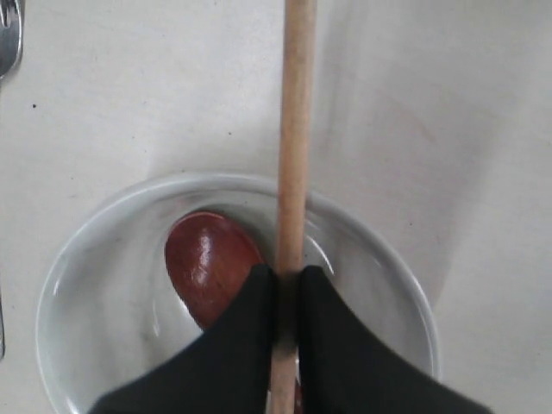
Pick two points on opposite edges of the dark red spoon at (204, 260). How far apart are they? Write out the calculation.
True size ≈ 3.6 cm
Endpoints: (176, 292), (239, 224)
Apparent size = √((239 - 176)² + (292 - 224)²) = 93 px
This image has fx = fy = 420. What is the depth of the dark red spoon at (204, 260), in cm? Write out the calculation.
Depth = focal length · true size / apparent size = 420 · 3.6 / 93 = 16.3 cm
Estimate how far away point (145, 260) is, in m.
0.170
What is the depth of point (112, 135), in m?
0.175
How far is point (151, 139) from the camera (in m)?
0.173
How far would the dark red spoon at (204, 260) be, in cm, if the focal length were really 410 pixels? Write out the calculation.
Depth = focal length · true size / apparent size = 410 · 3.6 / 93 = 15.9 cm
